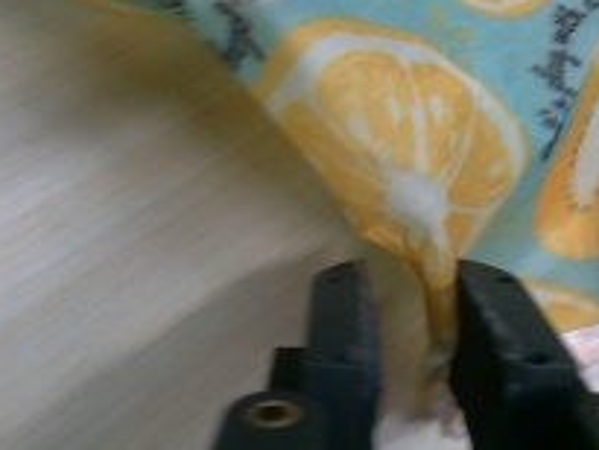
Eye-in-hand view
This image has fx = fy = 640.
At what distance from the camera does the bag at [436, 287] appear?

9.5 centimetres from the camera.

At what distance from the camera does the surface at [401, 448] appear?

11.9 centimetres from the camera.

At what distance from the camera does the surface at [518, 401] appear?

7.1 centimetres from the camera.

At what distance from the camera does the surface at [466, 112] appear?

10.5 centimetres from the camera.

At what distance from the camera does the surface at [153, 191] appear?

12.4 centimetres from the camera.

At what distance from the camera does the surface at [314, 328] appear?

8.3 centimetres from the camera.

